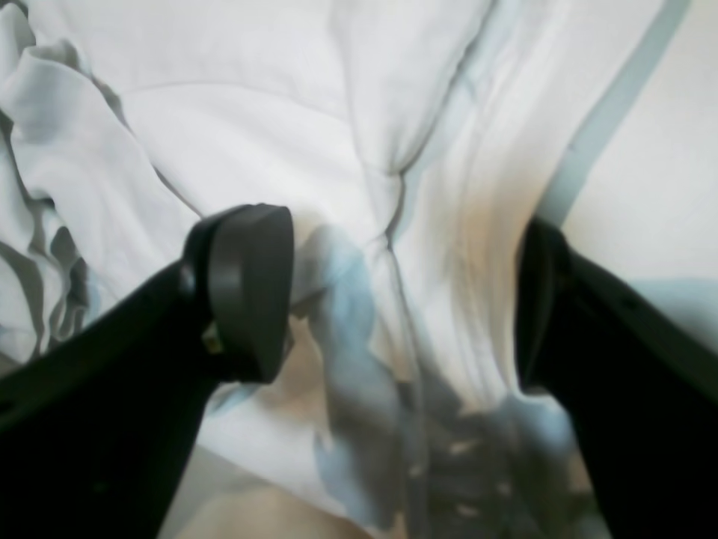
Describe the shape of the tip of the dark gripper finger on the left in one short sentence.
It is a blocky tip with rounded corners.
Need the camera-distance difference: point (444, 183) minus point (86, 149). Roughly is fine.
About -7cm
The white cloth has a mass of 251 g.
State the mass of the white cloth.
The white cloth has a mass of 251 g.
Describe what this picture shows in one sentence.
A close-up view shows two dark gripper fingers at a piece of wrinkled white cloth with folds and shadows across it.
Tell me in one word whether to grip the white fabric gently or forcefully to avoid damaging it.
Gently
